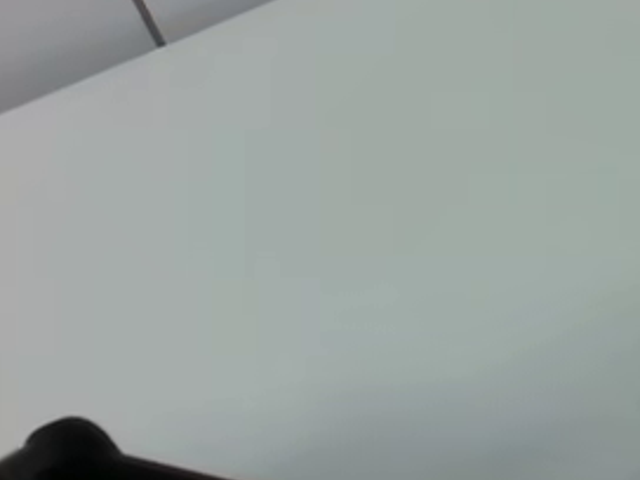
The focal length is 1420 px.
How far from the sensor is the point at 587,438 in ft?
1.456

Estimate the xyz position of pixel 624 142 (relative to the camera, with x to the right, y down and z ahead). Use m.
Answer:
(0.115, -0.037, 0.530)

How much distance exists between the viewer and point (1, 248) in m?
0.606

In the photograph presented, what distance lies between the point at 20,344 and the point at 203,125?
0.125 meters

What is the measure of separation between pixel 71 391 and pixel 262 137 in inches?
5.34

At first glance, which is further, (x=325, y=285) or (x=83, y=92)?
(x=83, y=92)

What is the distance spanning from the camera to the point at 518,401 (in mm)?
463

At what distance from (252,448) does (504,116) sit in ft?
0.559

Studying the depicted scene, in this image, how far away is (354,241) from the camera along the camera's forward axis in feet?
1.774

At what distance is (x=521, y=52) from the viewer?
58.7cm

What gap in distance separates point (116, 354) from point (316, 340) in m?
0.079

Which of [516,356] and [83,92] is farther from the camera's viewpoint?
[83,92]

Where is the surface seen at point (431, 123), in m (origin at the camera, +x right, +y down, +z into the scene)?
(0.045, -0.047, 0.574)

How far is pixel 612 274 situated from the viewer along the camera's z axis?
1.598 feet

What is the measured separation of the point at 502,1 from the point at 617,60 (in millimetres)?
73

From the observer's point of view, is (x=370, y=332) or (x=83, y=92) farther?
(x=83, y=92)

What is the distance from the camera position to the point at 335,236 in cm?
54.6

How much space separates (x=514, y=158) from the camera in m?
0.544

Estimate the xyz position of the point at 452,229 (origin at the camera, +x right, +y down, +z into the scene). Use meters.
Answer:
(0.049, -0.004, 0.528)

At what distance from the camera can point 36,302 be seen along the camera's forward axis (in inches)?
22.67

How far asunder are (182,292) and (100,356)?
0.038m
